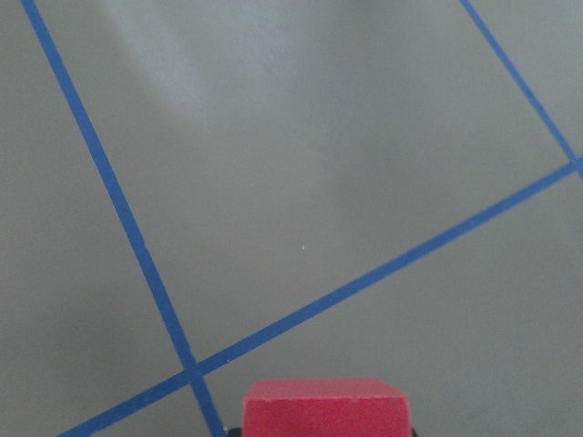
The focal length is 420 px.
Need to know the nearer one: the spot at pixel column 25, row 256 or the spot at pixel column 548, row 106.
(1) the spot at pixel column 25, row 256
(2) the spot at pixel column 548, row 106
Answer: 1
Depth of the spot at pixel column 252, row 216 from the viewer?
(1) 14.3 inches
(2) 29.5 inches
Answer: 1
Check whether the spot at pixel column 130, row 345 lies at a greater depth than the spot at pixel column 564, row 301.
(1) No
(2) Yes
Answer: 1
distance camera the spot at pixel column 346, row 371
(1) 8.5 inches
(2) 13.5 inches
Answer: 2
